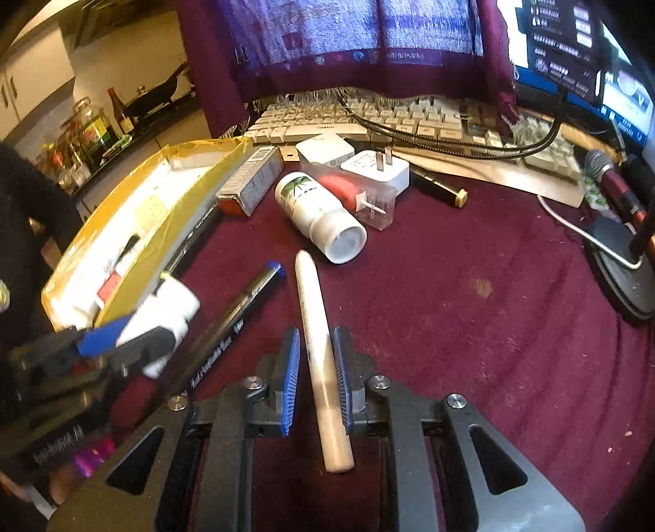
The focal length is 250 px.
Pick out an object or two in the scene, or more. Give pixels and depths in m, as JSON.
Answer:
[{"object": "cream-white pen", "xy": [317, 339], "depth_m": 0.114}, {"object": "green leaf label", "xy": [298, 186], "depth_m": 0.167}, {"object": "worktop", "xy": [470, 307], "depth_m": 0.118}, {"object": "beige keyboard", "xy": [370, 115], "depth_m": 0.244}]

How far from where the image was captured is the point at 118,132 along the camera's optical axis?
67.1 cm

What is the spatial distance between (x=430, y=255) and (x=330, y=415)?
110mm

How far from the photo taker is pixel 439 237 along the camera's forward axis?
0.15 metres

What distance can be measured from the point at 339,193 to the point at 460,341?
0.419 ft

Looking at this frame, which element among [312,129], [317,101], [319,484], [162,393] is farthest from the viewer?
[317,101]

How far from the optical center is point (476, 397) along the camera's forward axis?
0.291 feet

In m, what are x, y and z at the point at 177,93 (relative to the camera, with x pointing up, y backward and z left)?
(0.894, -0.902, 0.702)

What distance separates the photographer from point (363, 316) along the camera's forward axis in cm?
13.2

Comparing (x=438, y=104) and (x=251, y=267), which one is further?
(x=438, y=104)

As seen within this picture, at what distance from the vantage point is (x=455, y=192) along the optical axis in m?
0.16

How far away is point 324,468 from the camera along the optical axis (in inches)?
3.38

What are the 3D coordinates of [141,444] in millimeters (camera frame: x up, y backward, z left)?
(-47, -43, 47)

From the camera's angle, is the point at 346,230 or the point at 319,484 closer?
the point at 319,484

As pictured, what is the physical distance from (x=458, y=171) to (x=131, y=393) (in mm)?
320

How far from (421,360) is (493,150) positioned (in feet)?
0.67

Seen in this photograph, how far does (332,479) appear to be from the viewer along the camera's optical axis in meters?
0.08

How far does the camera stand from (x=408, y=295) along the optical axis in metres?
0.13
